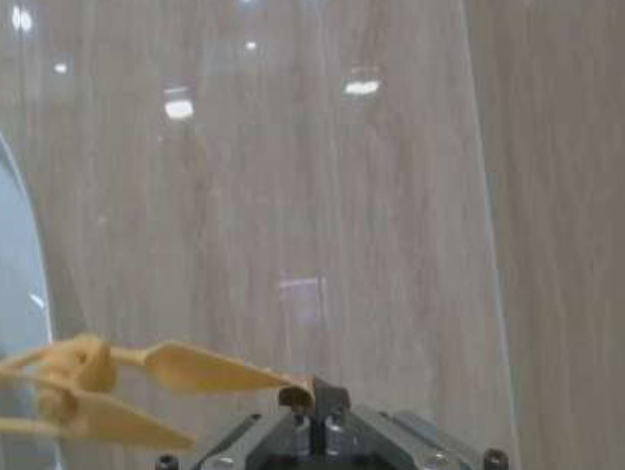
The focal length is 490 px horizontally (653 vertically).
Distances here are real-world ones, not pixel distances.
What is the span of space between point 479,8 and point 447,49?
0.042 m

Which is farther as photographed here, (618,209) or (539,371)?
(539,371)

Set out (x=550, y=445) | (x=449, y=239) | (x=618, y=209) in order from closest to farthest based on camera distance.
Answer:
(x=618, y=209) < (x=550, y=445) < (x=449, y=239)

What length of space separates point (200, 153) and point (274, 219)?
0.095 meters

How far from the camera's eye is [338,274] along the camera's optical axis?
489 mm

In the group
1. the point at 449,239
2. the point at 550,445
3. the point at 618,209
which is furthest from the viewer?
the point at 449,239

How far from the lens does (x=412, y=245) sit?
0.493 m

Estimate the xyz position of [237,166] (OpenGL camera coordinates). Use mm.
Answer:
(-77, 53, -508)

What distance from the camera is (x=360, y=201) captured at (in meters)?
0.502

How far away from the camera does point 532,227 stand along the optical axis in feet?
1.450

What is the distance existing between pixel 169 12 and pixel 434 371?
39.8 cm

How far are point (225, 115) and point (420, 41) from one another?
21.7 cm

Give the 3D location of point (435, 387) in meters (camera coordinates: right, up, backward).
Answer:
(0.119, -0.110, -0.470)

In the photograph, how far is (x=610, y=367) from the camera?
347mm

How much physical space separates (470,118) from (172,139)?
31.2 centimetres

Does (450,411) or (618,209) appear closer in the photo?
(618,209)

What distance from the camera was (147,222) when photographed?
0.496m

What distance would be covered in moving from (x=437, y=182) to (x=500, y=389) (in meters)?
0.164

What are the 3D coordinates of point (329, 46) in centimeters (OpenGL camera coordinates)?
(1.9, 15.3, -53.1)

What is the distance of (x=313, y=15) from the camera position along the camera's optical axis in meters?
0.536

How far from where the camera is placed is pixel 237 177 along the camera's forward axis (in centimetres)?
50.6

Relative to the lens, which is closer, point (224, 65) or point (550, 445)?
point (550, 445)

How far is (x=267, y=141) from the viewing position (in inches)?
20.19
